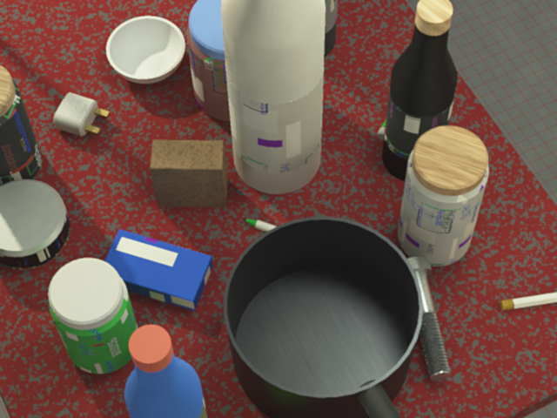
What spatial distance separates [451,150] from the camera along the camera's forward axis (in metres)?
1.015

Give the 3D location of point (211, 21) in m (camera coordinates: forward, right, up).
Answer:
(1.126, -0.064, 0.180)

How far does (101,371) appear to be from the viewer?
1.061 metres

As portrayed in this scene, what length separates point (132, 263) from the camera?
110.5 cm

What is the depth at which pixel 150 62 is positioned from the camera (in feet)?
4.080

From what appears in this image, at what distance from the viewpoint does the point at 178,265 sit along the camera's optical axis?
3.620 feet

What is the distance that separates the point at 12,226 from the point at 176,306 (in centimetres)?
17.3

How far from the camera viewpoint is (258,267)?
3.502 ft

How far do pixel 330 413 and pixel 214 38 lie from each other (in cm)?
37.1

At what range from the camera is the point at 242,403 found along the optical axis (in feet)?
3.465

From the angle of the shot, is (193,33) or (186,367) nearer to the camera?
(186,367)

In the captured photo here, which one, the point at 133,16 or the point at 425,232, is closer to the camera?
the point at 425,232

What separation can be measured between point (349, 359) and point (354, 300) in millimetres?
60

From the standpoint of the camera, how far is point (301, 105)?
104.5 cm

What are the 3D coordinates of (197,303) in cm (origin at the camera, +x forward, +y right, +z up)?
(110.2, -7.6, -8.9)

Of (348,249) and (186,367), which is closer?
(186,367)

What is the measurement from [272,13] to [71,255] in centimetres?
33.8
